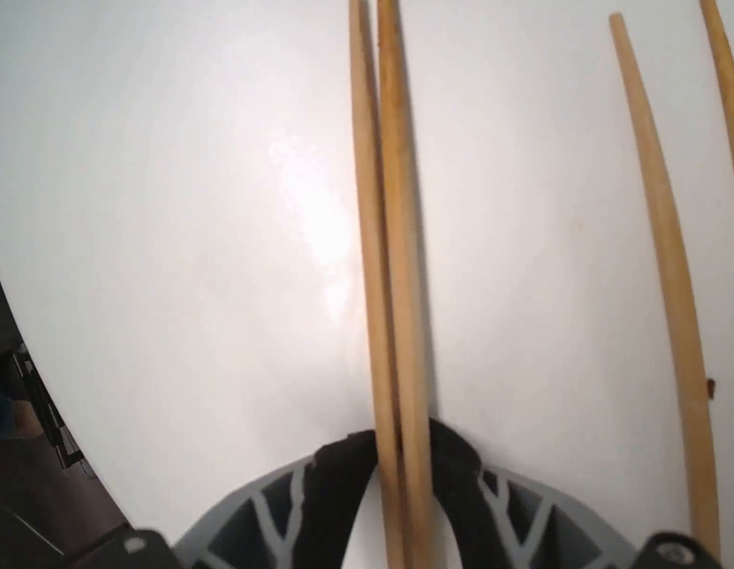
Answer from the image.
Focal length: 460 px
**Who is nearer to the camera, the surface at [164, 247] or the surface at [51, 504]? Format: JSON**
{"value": "surface at [164, 247]"}

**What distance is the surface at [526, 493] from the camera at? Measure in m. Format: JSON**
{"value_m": 0.088}

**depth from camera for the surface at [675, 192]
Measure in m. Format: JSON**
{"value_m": 0.098}

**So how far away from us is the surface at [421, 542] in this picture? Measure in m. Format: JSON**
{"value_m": 0.103}

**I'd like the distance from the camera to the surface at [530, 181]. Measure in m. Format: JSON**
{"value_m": 0.105}

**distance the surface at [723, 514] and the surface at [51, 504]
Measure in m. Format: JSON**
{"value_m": 1.319}

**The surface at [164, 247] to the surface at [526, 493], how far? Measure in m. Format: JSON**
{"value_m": 0.107}

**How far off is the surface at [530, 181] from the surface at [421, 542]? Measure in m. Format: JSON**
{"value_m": 0.090}

